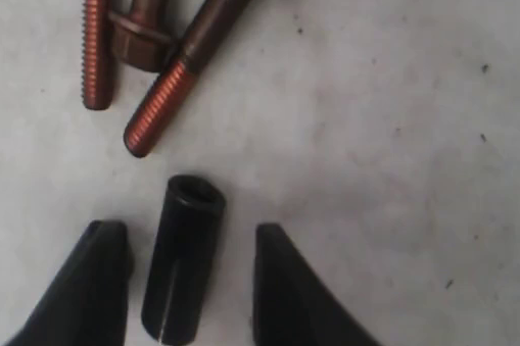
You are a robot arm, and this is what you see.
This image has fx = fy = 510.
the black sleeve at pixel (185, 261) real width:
1.6 cm
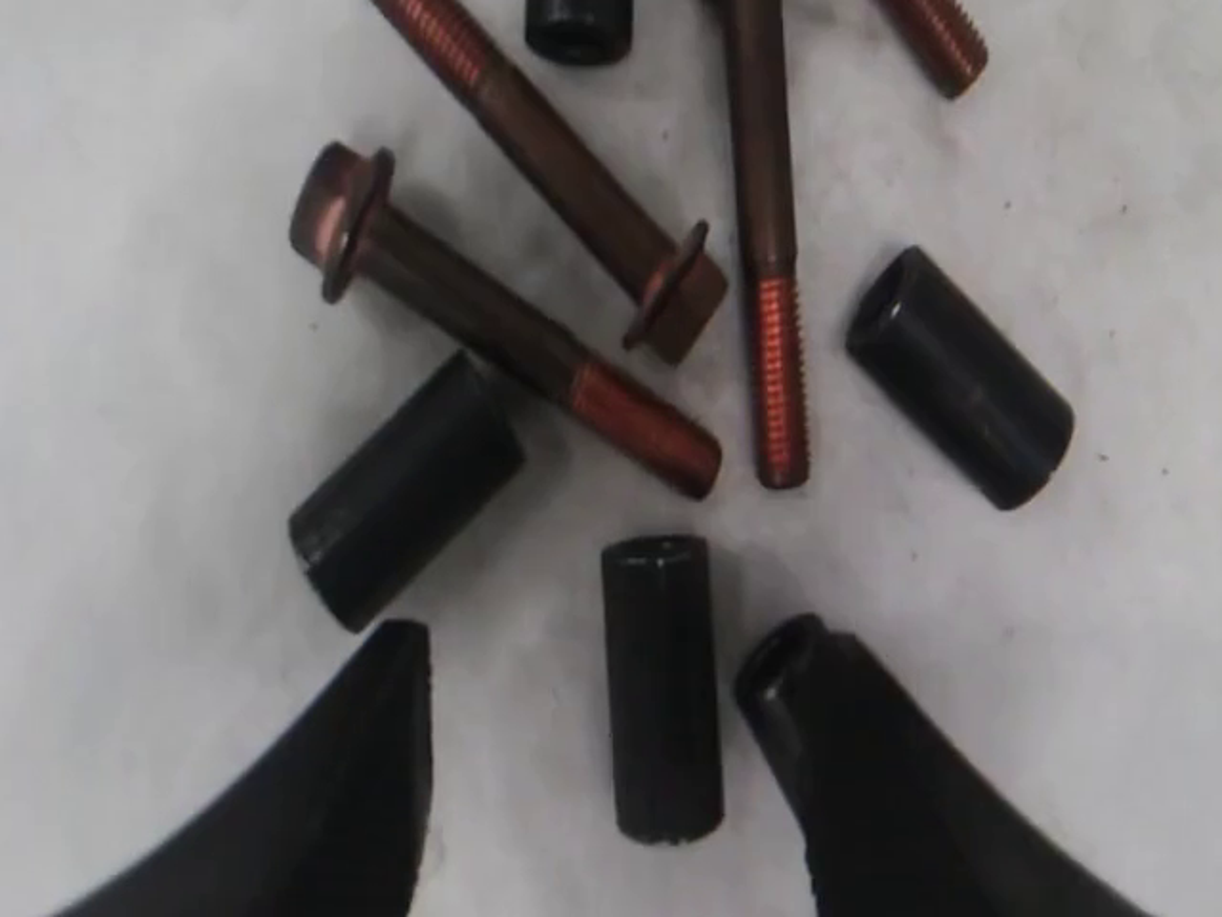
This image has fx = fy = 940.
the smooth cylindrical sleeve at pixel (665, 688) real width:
1.6 cm
